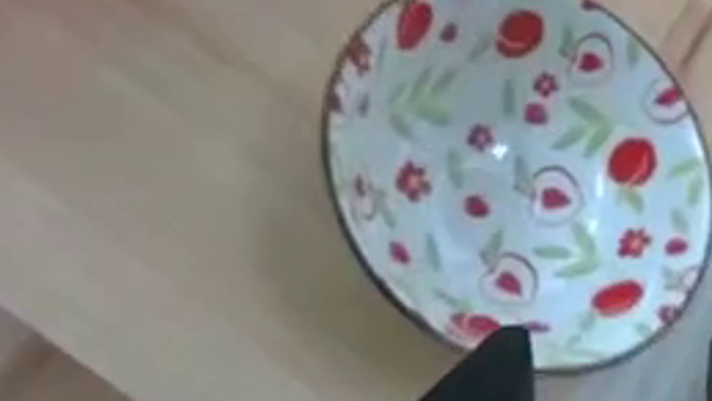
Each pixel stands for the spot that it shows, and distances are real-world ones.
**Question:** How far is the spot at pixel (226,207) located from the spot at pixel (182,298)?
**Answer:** Approximately 3.0cm

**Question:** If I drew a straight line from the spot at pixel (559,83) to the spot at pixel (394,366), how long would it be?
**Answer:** Approximately 10.5cm

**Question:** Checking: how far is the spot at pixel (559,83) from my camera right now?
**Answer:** Approximately 28.6cm

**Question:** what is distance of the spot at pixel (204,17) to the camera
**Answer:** Approximately 30.1cm

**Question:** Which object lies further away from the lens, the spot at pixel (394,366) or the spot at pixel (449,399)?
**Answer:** The spot at pixel (394,366)

